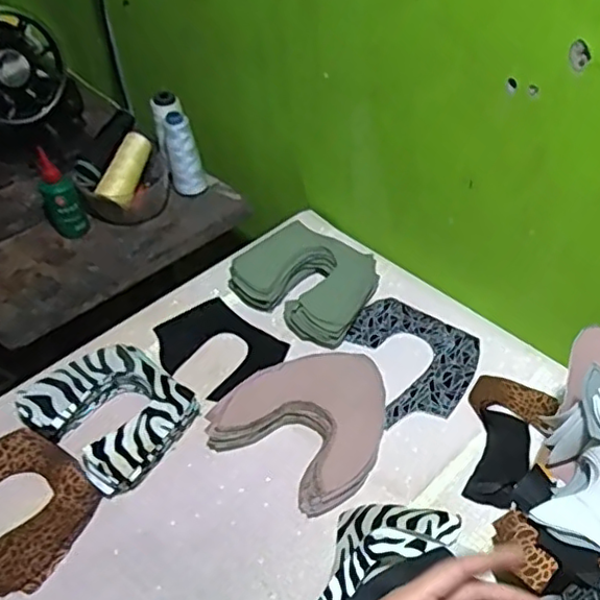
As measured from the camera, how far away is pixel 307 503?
2.060 feet

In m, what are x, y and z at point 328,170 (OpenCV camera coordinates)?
(0.044, -0.170, 0.918)

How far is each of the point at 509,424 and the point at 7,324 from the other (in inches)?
24.34

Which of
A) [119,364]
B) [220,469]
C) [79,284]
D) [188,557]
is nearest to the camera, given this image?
[188,557]

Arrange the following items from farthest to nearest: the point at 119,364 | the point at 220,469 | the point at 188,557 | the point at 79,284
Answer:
the point at 79,284, the point at 119,364, the point at 220,469, the point at 188,557

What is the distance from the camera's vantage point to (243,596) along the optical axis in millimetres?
575

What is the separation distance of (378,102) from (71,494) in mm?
537

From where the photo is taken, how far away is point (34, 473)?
683mm

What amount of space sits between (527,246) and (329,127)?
0.308 m

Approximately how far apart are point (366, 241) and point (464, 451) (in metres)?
0.382

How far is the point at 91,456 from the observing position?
66.5 cm

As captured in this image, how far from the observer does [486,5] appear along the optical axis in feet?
2.009

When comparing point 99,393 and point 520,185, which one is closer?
point 520,185

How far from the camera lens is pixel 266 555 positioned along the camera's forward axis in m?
0.599

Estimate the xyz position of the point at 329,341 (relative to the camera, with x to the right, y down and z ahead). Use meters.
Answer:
(0.037, 0.051, 0.770)

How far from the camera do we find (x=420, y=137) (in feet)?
2.466

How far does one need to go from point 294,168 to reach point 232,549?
1.812ft

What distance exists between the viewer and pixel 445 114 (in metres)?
0.704

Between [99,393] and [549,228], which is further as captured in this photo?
[99,393]

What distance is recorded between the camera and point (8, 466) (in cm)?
69.5

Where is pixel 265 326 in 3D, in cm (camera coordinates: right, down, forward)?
(-3.9, 3.6, 82.1)

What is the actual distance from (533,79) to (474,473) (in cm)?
38.4
